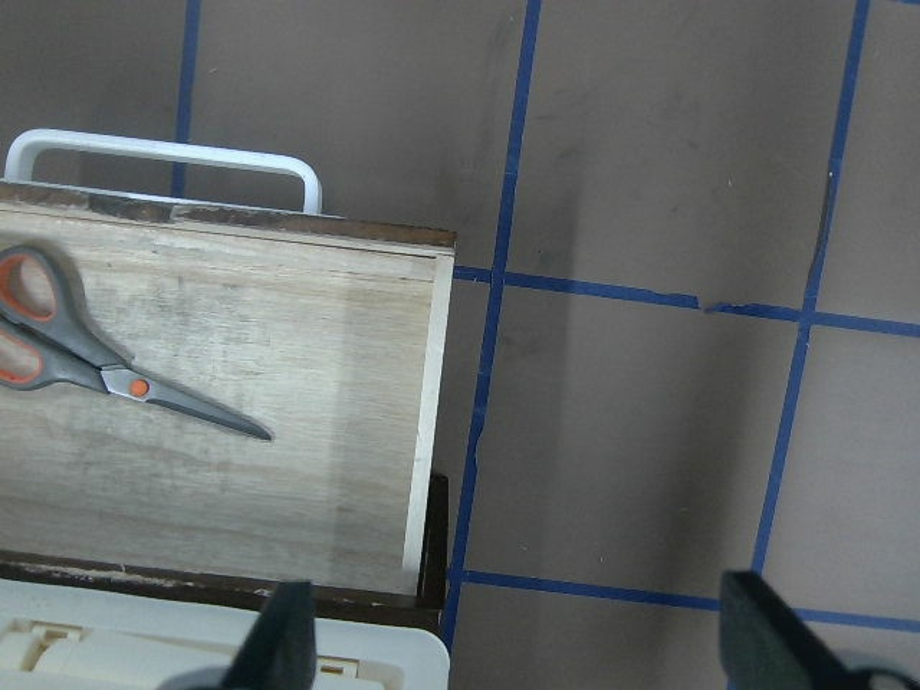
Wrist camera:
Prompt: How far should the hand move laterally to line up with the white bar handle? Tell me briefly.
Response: My estimate is 246 mm to the left.

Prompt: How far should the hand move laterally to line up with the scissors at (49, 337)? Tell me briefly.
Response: My estimate is 255 mm to the left.

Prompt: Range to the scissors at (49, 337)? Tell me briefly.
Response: Somewhere near 387 mm.

